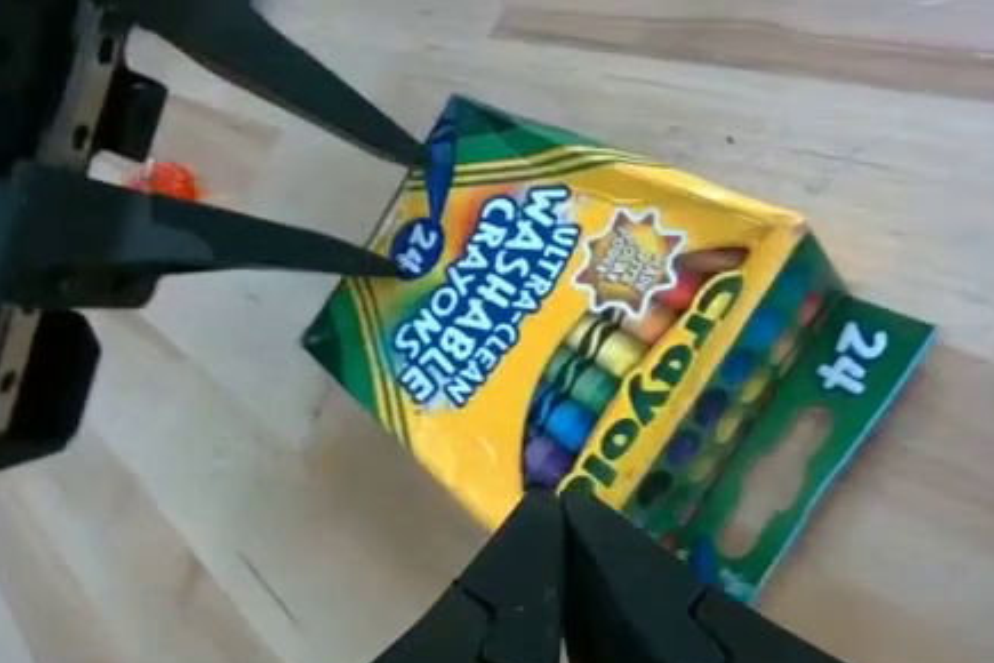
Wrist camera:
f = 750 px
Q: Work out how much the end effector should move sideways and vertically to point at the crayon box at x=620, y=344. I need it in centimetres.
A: Right 1 centimetre, up 2 centimetres.
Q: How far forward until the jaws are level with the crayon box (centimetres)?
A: 3 centimetres.
